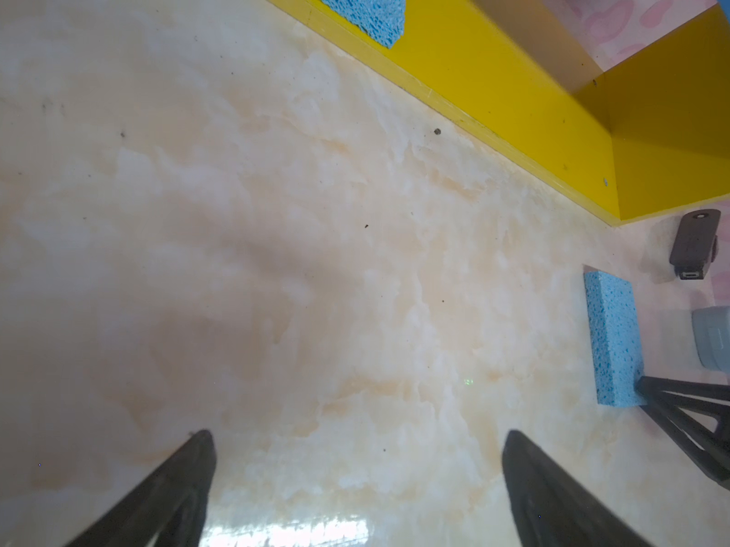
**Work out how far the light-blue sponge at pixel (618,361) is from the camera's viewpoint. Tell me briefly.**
It's roughly 296 millimetres from the lens.

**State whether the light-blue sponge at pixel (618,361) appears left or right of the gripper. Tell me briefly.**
From what I can see, right.

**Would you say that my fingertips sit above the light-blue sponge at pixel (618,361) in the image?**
No.

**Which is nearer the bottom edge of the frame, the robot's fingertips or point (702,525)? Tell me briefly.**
Point (702,525) is closer to the bottom edge than the robot's fingertips.

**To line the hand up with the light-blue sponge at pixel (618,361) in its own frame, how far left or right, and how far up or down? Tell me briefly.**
It's 257 millimetres right and 116 millimetres down.

